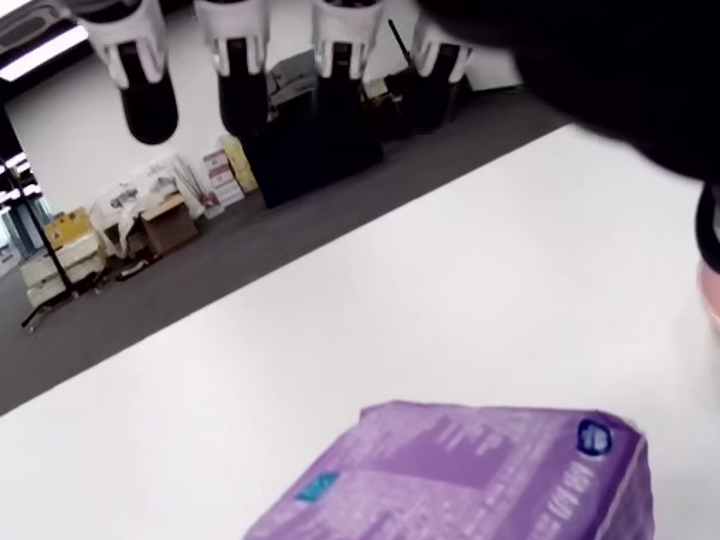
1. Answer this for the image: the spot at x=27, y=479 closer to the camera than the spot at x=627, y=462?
no
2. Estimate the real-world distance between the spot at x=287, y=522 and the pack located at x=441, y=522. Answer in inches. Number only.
1.7
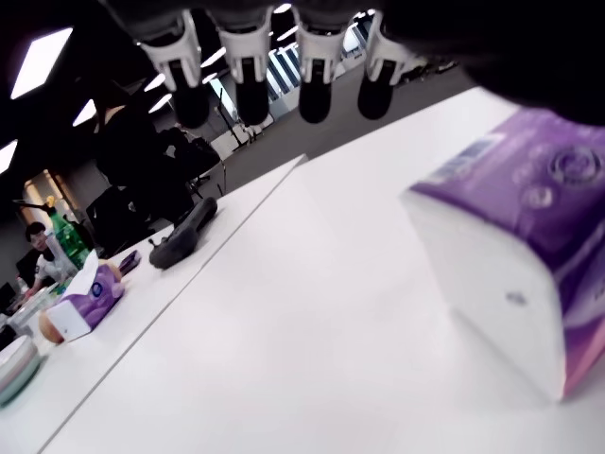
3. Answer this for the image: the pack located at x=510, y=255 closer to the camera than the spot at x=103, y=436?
yes
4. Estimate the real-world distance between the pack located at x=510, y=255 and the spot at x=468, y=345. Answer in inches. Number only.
3.0
